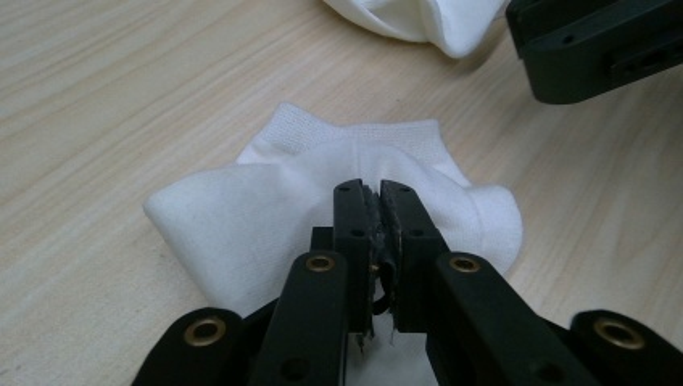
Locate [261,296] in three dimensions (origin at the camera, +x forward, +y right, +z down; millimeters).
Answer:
(87, -20, 26)

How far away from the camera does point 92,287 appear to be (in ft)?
0.334

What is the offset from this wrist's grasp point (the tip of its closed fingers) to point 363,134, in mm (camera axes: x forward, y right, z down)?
(20, -1, -30)

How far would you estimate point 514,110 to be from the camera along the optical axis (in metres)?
0.150

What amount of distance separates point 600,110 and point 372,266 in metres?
0.145

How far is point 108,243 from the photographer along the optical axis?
4.25 inches

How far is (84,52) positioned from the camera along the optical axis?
143 mm

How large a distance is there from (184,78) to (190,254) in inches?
3.39

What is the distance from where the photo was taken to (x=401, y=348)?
0.085 meters

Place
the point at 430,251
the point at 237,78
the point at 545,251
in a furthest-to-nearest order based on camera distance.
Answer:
the point at 237,78, the point at 545,251, the point at 430,251

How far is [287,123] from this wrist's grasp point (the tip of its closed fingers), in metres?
0.049

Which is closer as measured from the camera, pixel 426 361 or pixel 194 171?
pixel 426 361

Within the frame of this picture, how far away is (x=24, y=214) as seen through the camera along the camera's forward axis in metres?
0.110

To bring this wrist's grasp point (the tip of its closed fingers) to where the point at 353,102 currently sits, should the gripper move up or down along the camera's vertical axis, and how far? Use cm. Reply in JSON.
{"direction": "up", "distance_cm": 4.5}

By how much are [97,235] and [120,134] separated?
39mm

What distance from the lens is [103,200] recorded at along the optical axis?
11.4 centimetres

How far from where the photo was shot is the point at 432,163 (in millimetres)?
131

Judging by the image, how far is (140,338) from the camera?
0.318 feet

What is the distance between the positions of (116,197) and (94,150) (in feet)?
0.072

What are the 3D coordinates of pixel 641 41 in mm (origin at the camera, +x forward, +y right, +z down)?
(92, 79, -40)

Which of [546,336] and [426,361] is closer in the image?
[546,336]

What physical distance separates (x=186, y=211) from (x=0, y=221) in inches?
2.77

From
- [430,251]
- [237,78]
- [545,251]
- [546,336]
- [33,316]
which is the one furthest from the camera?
[237,78]

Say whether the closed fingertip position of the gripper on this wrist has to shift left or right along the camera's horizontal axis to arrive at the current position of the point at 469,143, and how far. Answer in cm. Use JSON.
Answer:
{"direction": "right", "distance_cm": 4.2}

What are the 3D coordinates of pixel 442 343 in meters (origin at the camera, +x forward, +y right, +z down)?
(0.067, 0.019, 0.029)

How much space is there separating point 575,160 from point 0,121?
0.218 meters

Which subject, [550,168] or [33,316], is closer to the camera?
[33,316]
